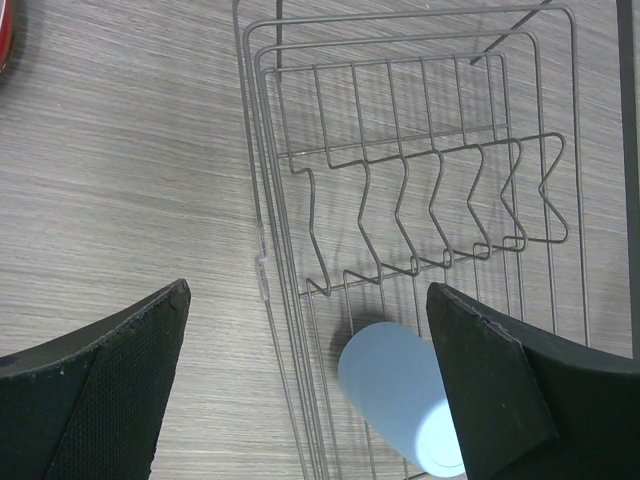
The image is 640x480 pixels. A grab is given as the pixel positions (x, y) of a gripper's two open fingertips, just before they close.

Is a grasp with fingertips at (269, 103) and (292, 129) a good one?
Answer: No

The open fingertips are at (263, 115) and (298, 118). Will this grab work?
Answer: Yes

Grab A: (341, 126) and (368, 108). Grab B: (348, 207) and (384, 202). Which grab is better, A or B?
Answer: A

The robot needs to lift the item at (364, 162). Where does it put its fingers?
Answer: [[342, 133], [371, 129]]

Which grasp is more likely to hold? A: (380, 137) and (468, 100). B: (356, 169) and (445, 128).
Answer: A

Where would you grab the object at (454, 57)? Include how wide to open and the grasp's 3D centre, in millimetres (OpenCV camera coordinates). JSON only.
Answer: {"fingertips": [[380, 129], [465, 91]], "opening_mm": 88, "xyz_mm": [88, -113, 335]}

